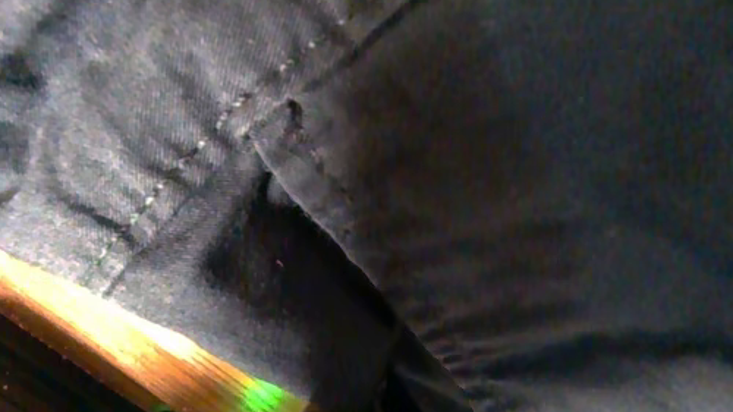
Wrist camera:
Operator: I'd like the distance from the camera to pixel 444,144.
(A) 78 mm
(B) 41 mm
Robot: A
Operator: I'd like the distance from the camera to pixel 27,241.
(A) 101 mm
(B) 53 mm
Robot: A
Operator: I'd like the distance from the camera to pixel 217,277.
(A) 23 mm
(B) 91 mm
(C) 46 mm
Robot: B
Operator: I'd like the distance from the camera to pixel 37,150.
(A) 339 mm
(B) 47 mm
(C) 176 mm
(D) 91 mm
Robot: D
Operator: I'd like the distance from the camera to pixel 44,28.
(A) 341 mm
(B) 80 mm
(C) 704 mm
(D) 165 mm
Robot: B
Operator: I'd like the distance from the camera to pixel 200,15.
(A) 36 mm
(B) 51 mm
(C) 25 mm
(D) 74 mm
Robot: D
